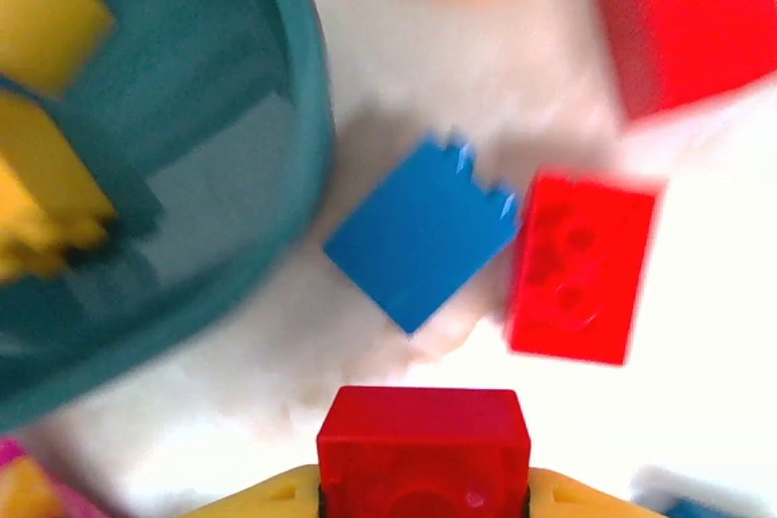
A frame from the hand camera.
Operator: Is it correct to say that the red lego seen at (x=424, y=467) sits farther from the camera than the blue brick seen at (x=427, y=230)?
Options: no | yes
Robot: no
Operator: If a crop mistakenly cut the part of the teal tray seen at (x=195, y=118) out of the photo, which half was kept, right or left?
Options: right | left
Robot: right
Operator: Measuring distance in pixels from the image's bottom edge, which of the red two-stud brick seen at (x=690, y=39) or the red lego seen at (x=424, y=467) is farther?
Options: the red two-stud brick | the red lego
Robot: the red two-stud brick
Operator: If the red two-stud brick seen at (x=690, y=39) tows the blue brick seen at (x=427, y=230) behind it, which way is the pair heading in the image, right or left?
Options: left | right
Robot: right
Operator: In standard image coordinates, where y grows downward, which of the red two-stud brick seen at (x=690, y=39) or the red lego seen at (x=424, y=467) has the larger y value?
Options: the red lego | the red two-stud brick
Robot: the red lego
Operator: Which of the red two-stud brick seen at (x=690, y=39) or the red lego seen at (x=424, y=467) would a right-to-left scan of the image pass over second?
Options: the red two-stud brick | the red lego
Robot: the red lego
